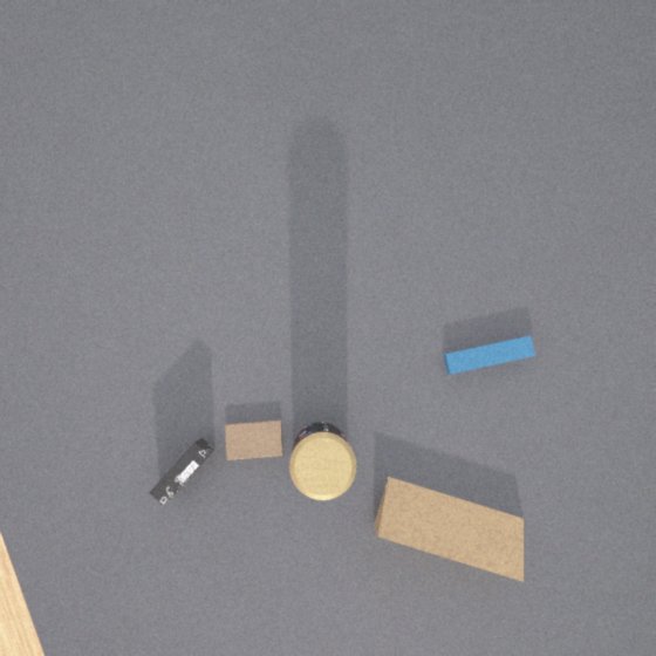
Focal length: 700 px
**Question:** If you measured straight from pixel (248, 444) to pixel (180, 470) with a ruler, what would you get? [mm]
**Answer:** 72 millimeters

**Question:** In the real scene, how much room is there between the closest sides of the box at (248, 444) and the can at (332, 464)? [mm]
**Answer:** 10 millimeters

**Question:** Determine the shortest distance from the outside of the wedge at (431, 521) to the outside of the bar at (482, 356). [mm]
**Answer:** 113 millimeters

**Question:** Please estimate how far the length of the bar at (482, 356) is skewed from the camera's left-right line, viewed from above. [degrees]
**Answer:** 12°

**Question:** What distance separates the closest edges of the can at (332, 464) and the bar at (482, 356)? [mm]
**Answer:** 118 millimeters

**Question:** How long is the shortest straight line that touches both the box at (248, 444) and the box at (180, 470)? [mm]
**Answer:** 12 millimeters

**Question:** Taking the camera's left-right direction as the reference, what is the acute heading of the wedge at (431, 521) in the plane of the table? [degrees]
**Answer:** 17°

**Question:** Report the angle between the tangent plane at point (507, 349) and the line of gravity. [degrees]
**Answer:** 90°

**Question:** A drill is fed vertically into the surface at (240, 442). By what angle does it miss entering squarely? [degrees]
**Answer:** 0°

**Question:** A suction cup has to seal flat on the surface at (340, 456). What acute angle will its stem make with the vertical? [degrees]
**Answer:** 0°

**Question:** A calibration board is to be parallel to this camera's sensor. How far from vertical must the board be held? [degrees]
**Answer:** 86°

